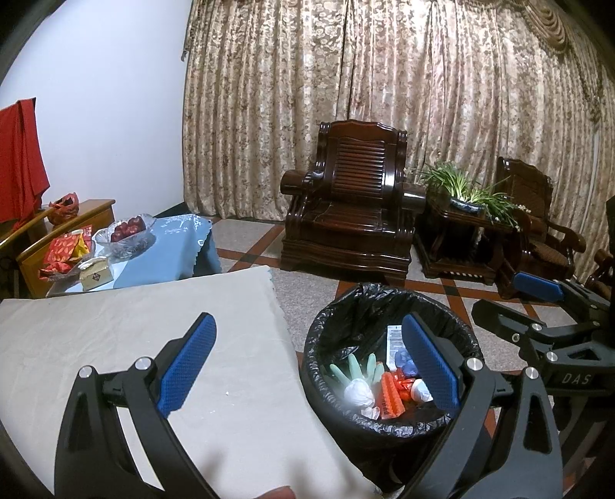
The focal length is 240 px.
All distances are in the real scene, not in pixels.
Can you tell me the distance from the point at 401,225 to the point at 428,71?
57.40 inches

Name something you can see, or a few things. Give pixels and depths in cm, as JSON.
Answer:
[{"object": "black bag", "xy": [388, 307], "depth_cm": 49.6}, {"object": "beige cloth", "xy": [135, 346], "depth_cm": 36.0}]

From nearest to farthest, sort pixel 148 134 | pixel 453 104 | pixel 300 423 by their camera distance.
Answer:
pixel 300 423, pixel 453 104, pixel 148 134

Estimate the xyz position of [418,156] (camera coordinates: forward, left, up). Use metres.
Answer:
(1.715, -0.905, 0.803)

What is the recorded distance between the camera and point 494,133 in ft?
4.577

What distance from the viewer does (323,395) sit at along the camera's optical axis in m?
0.306

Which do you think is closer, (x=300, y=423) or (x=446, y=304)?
(x=300, y=423)

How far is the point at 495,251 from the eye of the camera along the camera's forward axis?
137.9cm

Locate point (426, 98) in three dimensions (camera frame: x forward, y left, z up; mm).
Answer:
(1508, -982, 1294)

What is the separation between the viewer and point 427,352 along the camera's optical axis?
82 millimetres

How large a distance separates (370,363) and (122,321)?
0.575 m

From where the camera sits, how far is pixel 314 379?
32.8 centimetres

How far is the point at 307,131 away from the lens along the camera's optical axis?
6.146ft

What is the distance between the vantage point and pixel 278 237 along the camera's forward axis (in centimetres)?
200.9

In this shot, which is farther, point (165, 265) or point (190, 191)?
point (190, 191)

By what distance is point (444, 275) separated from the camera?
1.555m

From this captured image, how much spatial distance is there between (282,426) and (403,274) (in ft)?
4.026

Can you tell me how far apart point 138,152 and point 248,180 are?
116.5cm
